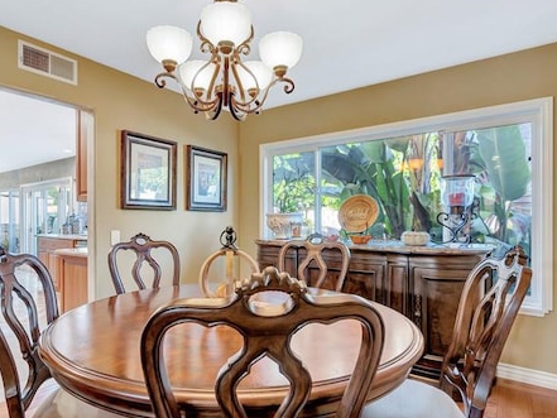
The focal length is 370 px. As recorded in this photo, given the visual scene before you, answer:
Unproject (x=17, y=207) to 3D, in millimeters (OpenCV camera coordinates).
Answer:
(-6352, -29, 8575)

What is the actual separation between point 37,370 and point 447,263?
243 centimetres

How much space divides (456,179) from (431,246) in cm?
56

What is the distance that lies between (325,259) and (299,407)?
2.26 m

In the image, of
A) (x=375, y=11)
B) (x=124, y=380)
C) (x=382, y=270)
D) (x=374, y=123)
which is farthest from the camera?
(x=374, y=123)

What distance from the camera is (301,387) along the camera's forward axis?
0.83 m

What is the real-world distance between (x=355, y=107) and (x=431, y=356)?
2.17 meters

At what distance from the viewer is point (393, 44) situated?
2.67 m

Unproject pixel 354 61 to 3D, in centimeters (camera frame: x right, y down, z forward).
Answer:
(56, -111, 292)

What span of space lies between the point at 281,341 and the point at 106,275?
247cm

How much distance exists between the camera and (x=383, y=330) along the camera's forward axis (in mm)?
839

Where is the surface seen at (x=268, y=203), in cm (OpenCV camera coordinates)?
(-12, -5, 406)

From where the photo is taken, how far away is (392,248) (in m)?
2.75

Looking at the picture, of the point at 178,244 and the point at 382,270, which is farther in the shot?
the point at 178,244

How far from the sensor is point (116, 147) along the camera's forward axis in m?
2.93

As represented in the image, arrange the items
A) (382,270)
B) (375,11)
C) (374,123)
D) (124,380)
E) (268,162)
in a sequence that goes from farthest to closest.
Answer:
(268,162), (374,123), (382,270), (375,11), (124,380)

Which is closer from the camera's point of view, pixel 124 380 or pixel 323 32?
pixel 124 380

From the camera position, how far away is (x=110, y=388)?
92 cm

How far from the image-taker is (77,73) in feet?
8.74

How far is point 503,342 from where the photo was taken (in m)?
1.25

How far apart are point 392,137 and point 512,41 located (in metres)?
1.03

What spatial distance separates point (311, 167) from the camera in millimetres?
3868

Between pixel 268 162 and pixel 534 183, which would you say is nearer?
pixel 534 183
